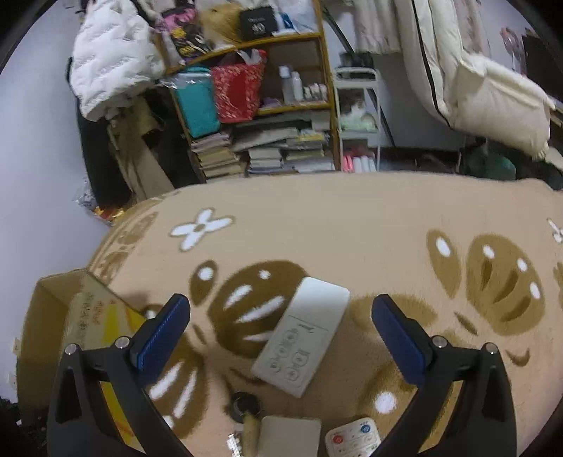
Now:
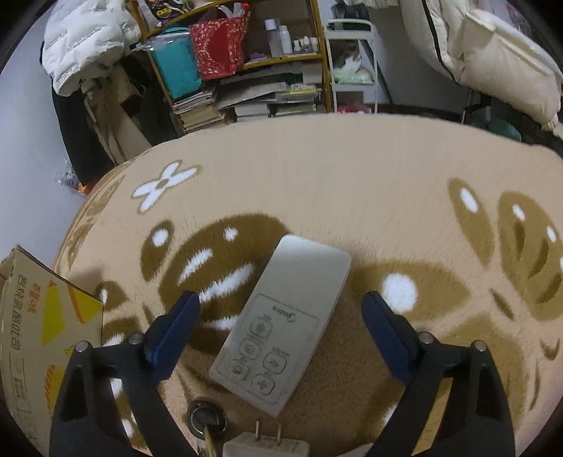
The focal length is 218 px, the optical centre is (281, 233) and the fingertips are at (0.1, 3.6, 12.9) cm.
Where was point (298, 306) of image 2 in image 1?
[315, 323]
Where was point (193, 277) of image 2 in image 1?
[236, 304]
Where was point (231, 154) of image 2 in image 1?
[259, 209]
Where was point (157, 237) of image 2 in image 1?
[203, 273]
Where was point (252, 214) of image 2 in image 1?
[280, 261]
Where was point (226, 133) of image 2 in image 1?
[253, 187]
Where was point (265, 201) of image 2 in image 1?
[289, 251]
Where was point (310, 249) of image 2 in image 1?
[322, 287]
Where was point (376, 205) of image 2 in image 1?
[370, 255]
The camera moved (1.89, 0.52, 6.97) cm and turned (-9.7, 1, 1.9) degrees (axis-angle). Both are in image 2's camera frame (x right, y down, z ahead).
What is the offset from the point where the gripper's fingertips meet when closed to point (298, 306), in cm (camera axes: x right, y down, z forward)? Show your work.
Match in image 1: (315, 323)
Lens distortion: too large to triangulate
Depth by eye ≈ 11.7 cm
Right of the camera ≈ 0.9 cm
Down from the camera ≈ 4.1 cm
From the fingertips = (right, down, depth) − fingertips = (0.9, 4.1, 11.7) − (0.1, 3.6, 12.9) = (0.8, 0.5, -1.2) cm
Is that point where the fingertips would close? yes
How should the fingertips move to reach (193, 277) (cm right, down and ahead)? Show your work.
Match in image 1: (236, 304)
Lens distortion: too large to triangulate
Depth by eye ≈ 15.4 cm
Right of the camera ≈ -6.8 cm
Down from the camera ≈ 3.4 cm
From the fingertips = (right, down, depth) − fingertips = (-6.8, 3.4, 15.4) − (0.1, 3.6, 12.9) = (-6.9, -0.2, 2.5) cm
Is that point where the fingertips would close? no
